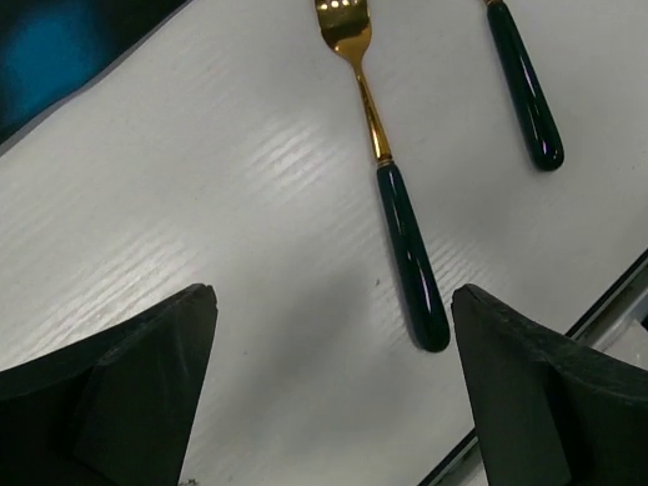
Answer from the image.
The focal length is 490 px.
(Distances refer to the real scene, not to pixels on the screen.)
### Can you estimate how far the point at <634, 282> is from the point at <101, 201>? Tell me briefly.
Around 24.5 centimeters.

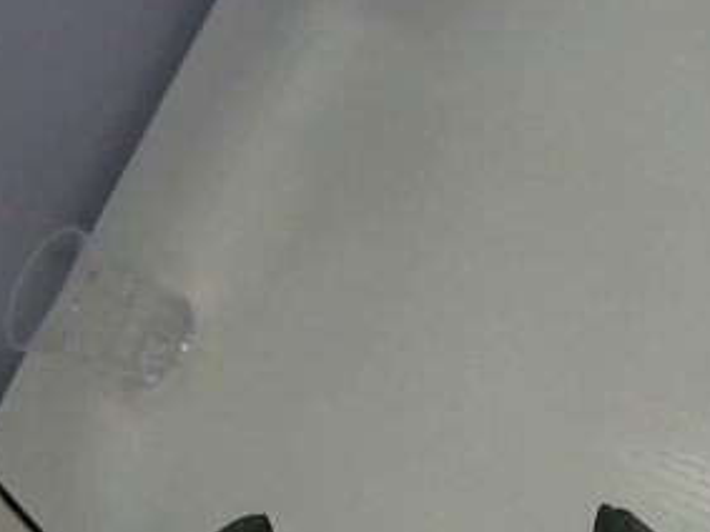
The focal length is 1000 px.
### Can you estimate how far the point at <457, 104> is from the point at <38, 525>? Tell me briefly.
Around 40.1 centimeters.

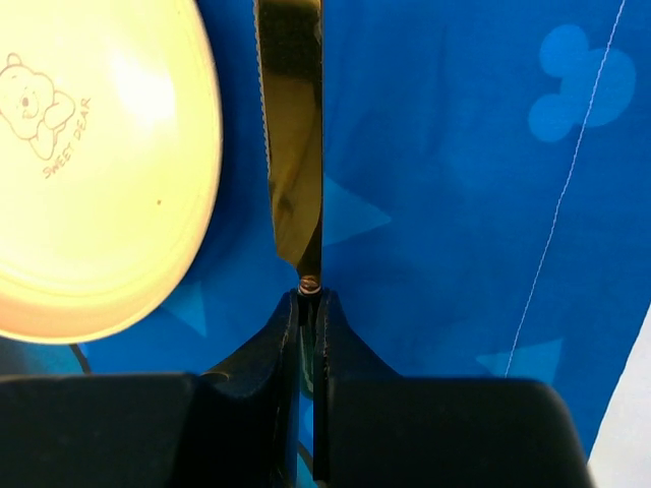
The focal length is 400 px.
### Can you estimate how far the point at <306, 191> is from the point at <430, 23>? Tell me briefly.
Around 7.8 centimeters.

